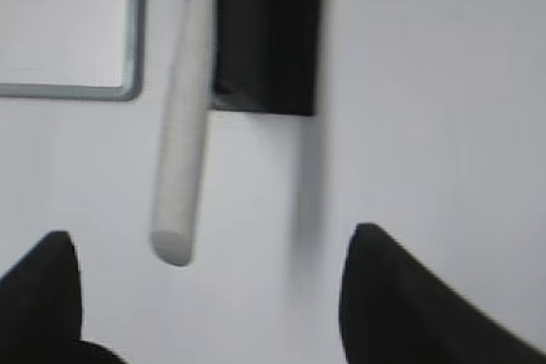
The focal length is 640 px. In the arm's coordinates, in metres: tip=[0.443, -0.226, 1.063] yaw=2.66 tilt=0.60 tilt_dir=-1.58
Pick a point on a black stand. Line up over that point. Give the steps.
Black stand: at (268, 3)
Spot straight below the gripper: (340, 230)
Gap right in the picture ~ -0.035 m
Gap up in the picture ~ 0.133 m
Picture right, in the arm's axes = (cos(yaw), sin(yaw)) = (cos(2.66), sin(2.66)) = (-0.886, 0.463)
Picture up, in the arm's axes = (-sin(yaw), cos(yaw)) = (-0.463, -0.886)
Move = gap right * picture right + gap up * picture up = -0.035 * (-0.886, 0.463) + 0.133 * (-0.463, -0.886) = (-0.031, -0.134) m
Goal = tip + move = (0.443, -0.226) + (-0.031, -0.134) = (0.412, -0.360) m
Distance to move = sqrt((-0.031)**2 + (-0.134)**2) = 0.138 m
Lined up already (within 0.02 m)? 0.138 >= 0.02, so no
